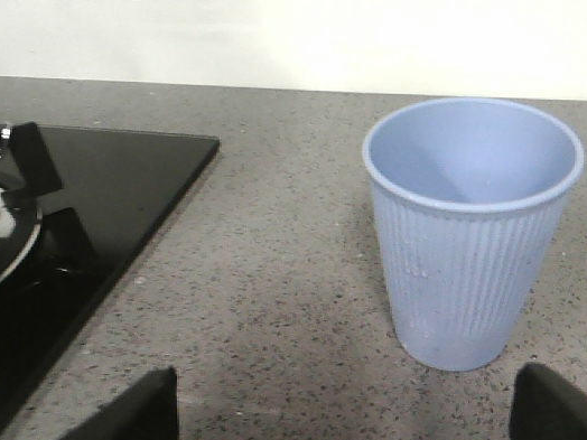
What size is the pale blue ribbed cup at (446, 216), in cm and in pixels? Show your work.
Actual size ≈ 11.3 cm
Edges: (396, 332), (497, 100)
Size in the image = √((497 − 396)² + (332 − 100)²) = 253 px
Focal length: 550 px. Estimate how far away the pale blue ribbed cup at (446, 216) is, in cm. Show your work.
Distance = focal length × actual size / size in the image = 550 × 11.3 / 253 = 24.6 cm
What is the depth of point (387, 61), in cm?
47.9
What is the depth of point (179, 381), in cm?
26.5
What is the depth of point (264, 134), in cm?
44.6
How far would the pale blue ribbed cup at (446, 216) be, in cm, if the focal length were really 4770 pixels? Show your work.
Distance = focal length × actual size / size in the image = 4770 × 11.3 / 253 = 213.0 cm
